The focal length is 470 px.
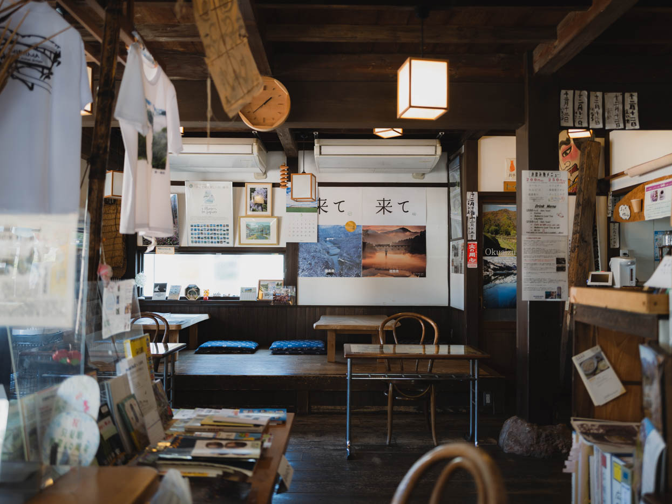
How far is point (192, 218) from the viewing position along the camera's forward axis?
6096 mm

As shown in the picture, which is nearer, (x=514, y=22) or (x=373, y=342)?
(x=514, y=22)

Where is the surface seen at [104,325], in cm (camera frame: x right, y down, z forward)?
(-74, 24, 150)

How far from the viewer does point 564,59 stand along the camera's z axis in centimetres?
323

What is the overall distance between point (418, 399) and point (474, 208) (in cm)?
225

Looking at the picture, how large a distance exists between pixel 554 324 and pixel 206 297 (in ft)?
13.8

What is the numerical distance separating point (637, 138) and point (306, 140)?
368 centimetres

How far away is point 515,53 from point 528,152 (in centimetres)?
79

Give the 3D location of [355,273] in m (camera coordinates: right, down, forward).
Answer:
(0.25, 0.27, 6.00)

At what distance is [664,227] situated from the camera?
214 inches

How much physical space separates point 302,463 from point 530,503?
148 centimetres

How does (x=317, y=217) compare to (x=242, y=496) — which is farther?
(x=317, y=217)

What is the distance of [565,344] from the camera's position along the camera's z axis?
474 cm

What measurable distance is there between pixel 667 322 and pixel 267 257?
528cm

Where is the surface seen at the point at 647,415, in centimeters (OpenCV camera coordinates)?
(83, 44, 126)

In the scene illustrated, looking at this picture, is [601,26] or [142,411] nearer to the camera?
[142,411]

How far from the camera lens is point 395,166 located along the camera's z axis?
18.6 feet

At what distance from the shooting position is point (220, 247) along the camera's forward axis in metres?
6.12

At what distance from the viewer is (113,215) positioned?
5.59m

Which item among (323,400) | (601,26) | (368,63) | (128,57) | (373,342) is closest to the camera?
(128,57)

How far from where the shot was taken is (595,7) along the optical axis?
8.68ft

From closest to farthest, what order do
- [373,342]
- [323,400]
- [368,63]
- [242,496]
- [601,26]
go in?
[242,496]
[601,26]
[368,63]
[323,400]
[373,342]

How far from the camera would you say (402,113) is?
284 centimetres
